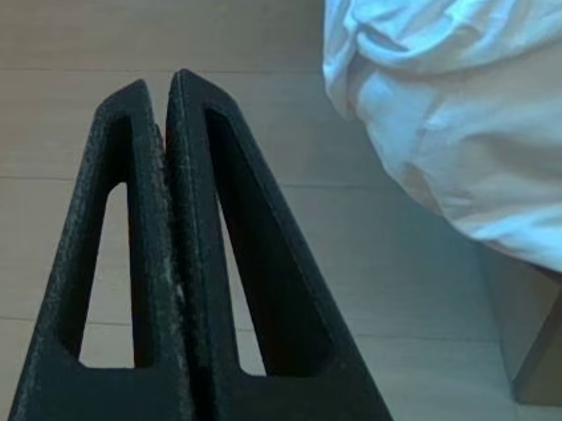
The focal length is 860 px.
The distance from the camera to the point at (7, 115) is 1.08 metres.
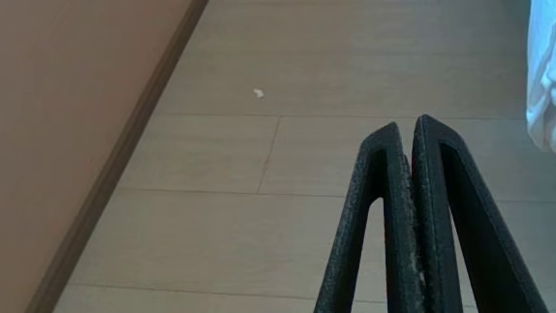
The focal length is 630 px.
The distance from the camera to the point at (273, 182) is 1.10 metres.
